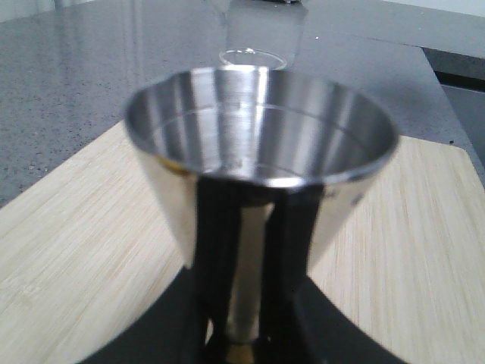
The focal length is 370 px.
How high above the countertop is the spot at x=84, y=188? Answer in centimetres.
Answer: around 1.9 cm
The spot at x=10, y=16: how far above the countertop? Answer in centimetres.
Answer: around 0.0 cm
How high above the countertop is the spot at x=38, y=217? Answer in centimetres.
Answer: around 1.9 cm
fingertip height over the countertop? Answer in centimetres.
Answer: around 7.1 cm
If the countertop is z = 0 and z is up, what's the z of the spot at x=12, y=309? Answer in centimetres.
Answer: around 1.9 cm
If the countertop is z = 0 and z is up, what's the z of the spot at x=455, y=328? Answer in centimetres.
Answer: around 1.8 cm
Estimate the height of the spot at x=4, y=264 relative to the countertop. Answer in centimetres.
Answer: around 1.9 cm
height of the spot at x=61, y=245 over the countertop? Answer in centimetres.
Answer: around 1.9 cm
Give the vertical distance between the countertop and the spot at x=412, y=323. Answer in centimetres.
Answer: around 1.8 cm
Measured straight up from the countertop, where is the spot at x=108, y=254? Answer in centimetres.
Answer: around 1.9 cm
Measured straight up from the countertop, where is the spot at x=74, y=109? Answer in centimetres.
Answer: around 0.0 cm
